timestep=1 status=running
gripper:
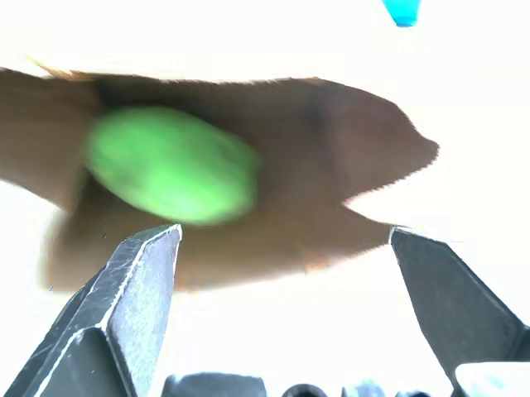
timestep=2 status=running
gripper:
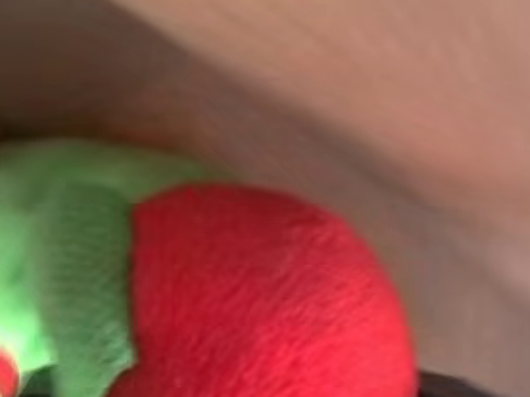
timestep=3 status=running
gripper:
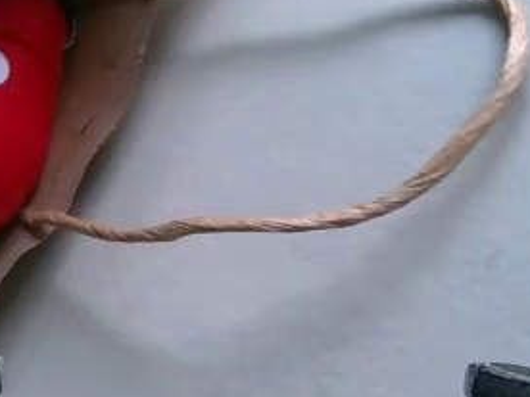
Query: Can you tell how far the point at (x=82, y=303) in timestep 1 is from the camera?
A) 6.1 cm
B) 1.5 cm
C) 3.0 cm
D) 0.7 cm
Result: A
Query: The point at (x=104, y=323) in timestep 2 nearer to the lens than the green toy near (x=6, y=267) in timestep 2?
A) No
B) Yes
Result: B
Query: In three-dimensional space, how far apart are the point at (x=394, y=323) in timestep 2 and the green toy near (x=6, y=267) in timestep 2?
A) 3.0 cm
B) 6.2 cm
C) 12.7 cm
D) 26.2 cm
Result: B
